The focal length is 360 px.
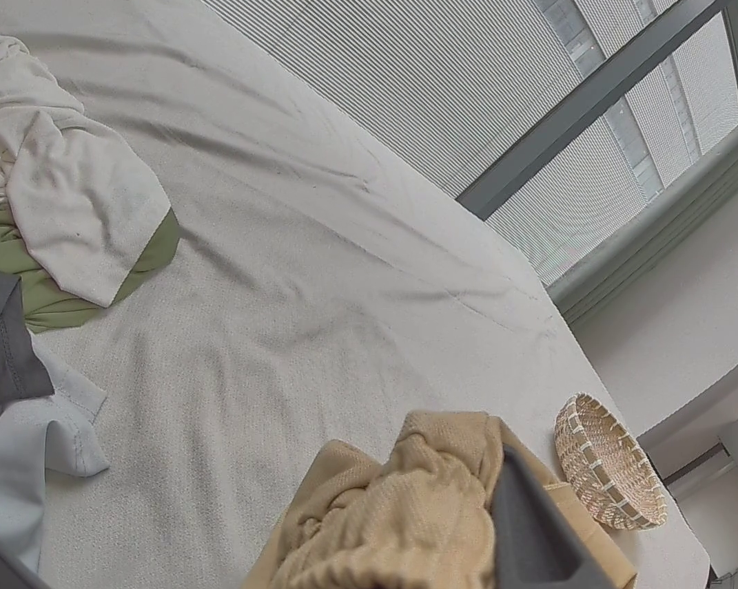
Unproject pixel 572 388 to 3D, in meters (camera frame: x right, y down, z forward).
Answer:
(0.494, 0.249, 0.783)

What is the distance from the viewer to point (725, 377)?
121.5cm

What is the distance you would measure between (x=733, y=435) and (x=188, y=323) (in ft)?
8.200

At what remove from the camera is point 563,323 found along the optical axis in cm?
119.7

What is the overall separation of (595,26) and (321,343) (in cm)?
148.1

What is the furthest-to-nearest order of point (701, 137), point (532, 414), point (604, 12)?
1. point (701, 137)
2. point (604, 12)
3. point (532, 414)

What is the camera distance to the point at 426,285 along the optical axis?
2.041ft

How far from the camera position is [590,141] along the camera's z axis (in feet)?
3.902

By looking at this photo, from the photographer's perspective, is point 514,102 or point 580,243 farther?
point 580,243

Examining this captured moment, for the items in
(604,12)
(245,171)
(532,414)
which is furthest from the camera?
(604,12)

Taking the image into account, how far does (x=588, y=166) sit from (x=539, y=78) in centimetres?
45.2

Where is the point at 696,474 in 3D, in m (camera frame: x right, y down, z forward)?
(1.937, 1.226, 1.491)

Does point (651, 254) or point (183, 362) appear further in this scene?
point (651, 254)

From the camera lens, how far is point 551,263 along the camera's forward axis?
1.638m

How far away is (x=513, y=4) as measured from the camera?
89.2 cm

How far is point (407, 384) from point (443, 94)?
1.093 m

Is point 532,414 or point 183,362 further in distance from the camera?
point 532,414

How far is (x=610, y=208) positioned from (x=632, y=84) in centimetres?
64.0

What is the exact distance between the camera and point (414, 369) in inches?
17.67

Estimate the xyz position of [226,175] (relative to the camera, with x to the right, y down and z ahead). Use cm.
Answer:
(-18.4, -14.4, 43.4)

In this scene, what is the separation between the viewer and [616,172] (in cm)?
129.2

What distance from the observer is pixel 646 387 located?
1.486 meters

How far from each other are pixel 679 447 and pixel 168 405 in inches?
105.97
